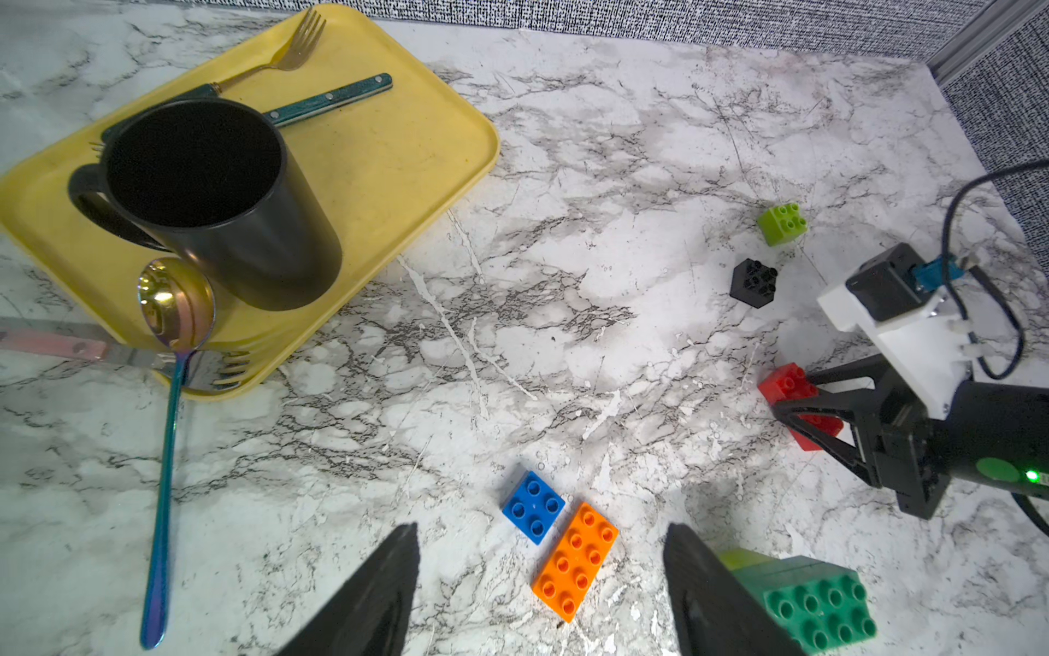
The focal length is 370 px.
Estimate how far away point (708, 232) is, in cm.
35.8
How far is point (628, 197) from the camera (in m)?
0.350
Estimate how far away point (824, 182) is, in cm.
41.2
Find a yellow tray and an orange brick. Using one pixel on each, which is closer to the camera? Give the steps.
Yellow tray: pixel (391, 156), depth: about 30.9 cm
Orange brick: pixel (570, 572), depth: about 24.1 cm
Compare the depths: 24.1 < 30.9
Answer: orange brick
